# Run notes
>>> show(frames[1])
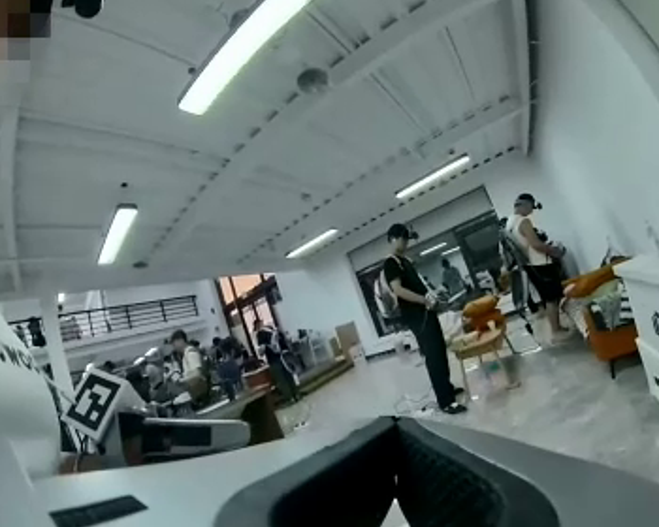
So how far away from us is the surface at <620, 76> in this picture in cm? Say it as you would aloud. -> eighty-six centimetres
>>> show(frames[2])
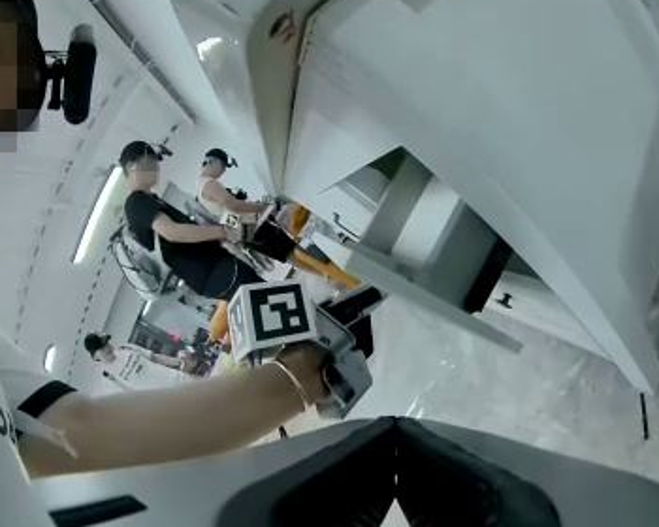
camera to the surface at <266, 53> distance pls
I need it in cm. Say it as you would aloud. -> thirteen centimetres
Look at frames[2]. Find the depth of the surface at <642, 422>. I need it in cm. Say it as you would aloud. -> twenty-eight centimetres
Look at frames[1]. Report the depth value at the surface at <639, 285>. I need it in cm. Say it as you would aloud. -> seventy-seven centimetres
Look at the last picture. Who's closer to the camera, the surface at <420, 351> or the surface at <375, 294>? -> the surface at <375, 294>
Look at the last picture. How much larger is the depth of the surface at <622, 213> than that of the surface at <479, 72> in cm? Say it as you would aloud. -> seven centimetres
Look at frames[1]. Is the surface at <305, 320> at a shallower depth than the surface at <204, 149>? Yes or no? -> no
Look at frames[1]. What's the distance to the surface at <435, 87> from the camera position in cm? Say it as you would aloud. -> two hundred forty-eight centimetres
